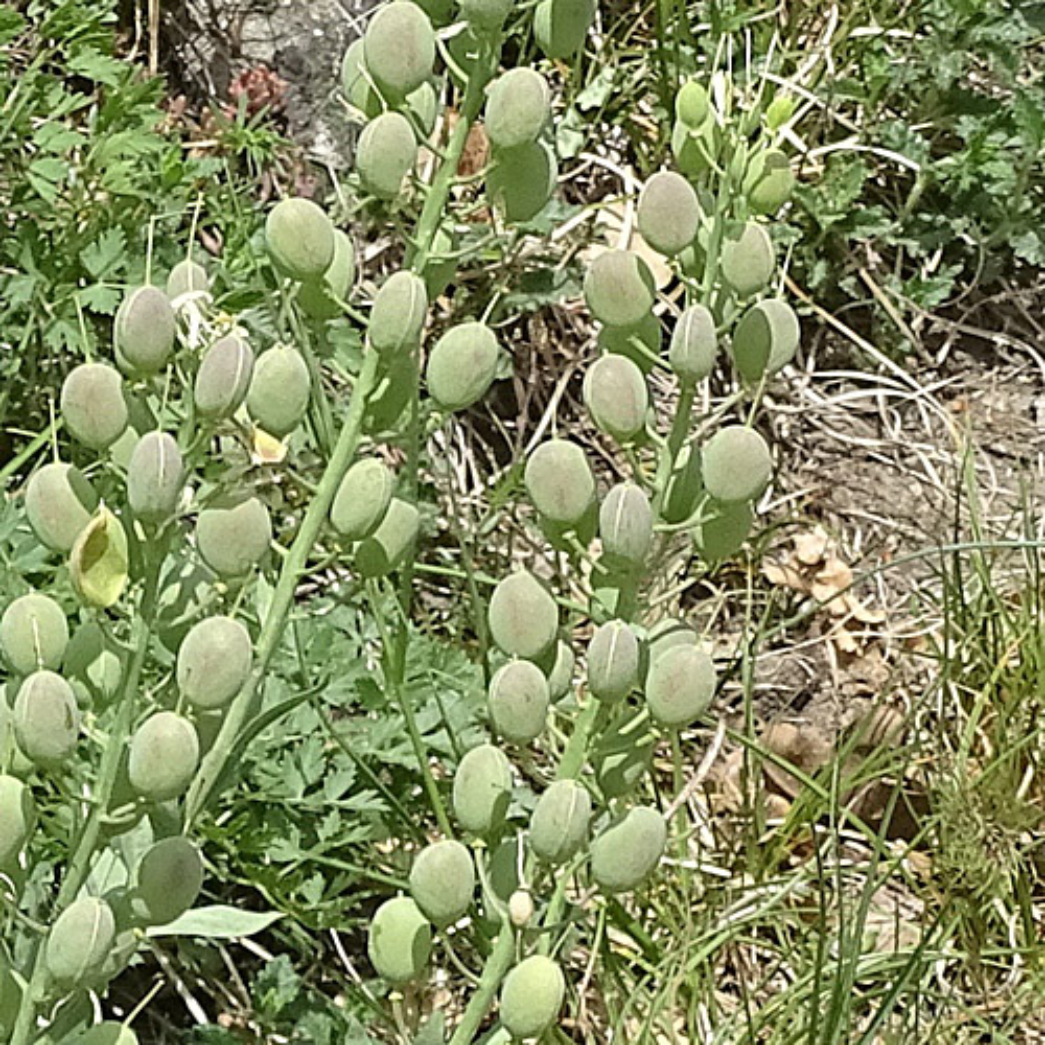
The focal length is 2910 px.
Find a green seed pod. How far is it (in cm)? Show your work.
Location: (101, 561)
Endpoints: (97, 607), (105, 508)
Apparent size = sqrt((105 - 97)**2 + (607 - 508)**2) = 99 px
Real size ~ 1.2 cm
Depth = focal length * real size / apparent size = 2910 * 1.2 / 99 = 35.3 cm
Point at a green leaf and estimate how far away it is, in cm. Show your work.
Location: (218, 924)
Endpoints: (147, 931), (281, 916)
Apparent size = sqrt((281 - 147)**2 + (931 - 916)**2) = 135 px
Real size ~ 2.0 cm
Depth = focal length * real size / apparent size = 2910 * 2.0 / 135 = 43.1 cm
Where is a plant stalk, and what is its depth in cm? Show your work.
Location: (283, 594)
Endpoints: (187, 828), (375, 356)
Apparent size = sqrt((375 - 187)**2 + (828 - 356)**2) = 508 px
Real size ~ 6.8 cm
Depth = focal length * real size / apparent size = 2910 * 6.8 / 508 = 39.0 cm
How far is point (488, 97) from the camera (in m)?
0.405
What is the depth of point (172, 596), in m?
0.388
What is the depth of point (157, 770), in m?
0.359
